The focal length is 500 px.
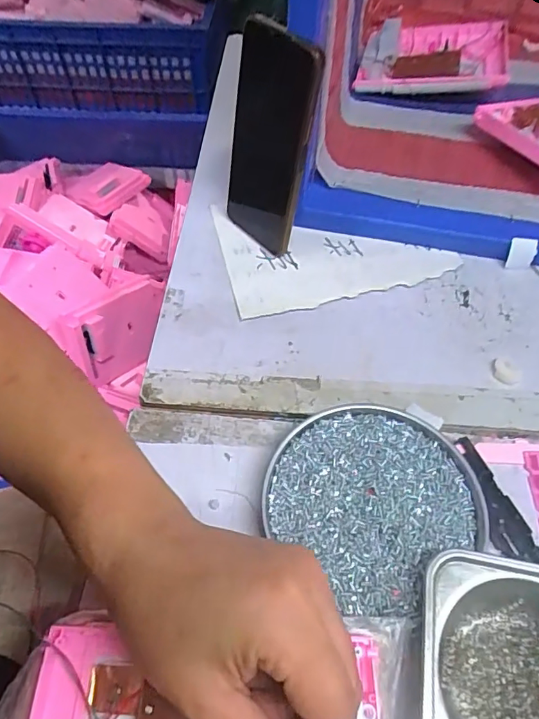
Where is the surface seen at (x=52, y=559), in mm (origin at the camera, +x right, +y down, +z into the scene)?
(-160, 147, 367)

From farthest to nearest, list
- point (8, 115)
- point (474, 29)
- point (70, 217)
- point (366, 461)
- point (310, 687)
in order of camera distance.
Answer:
point (8, 115)
point (70, 217)
point (474, 29)
point (366, 461)
point (310, 687)

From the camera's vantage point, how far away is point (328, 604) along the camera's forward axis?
0.194 meters

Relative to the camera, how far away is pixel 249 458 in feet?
1.156

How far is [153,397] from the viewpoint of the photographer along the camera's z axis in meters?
0.365

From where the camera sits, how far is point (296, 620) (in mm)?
176

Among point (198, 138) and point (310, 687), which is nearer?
point (310, 687)

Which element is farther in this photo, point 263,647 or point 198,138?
point 198,138

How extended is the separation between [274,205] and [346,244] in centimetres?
10.0

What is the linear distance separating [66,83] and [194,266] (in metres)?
1.249

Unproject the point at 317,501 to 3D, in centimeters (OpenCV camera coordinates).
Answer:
(3.1, 9.1, 32.2)

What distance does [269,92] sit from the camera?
40.9 centimetres

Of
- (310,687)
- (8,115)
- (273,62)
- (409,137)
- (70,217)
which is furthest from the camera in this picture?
(8,115)

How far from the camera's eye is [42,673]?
0.242m

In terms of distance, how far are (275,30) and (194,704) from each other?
0.394 metres

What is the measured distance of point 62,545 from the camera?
37.3cm

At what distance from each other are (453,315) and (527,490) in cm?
14.8

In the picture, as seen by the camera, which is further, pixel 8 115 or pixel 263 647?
pixel 8 115

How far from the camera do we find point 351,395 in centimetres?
36.9

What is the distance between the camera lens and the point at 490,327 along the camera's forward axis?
0.410 metres

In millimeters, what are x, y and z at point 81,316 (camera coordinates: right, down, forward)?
(-252, -58, 672)

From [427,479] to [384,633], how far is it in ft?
0.332

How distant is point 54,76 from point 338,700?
161.3cm
